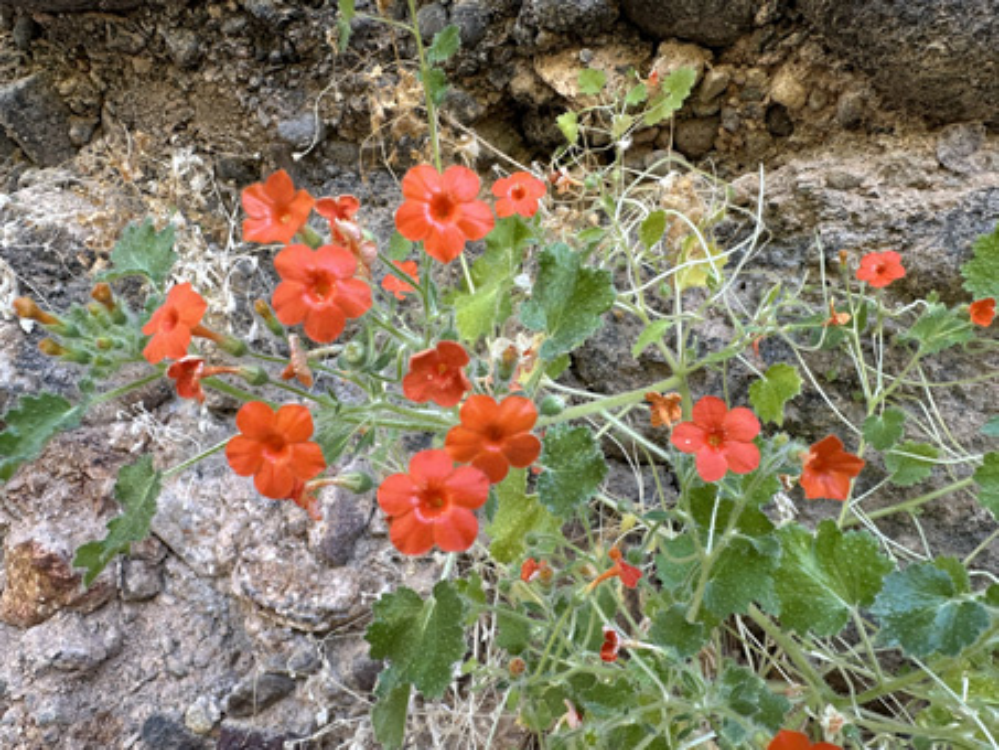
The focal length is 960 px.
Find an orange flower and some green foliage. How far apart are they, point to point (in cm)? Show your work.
Orange flower: at (433, 504), depth: about 22.4 cm
Green foliage: at (129, 521), depth: about 23.8 cm
Difference across the image: about 7.7 cm
Depth difference = 23.8 - 22.4 = 1.4 cm
Distance = sqrt(difference across the image^2 + depth difference^2) = sqrt(7.7^2 + 1.4^2) = 7.8 cm
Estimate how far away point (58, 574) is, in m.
0.353
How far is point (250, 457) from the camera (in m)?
0.224
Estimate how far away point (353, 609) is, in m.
0.353
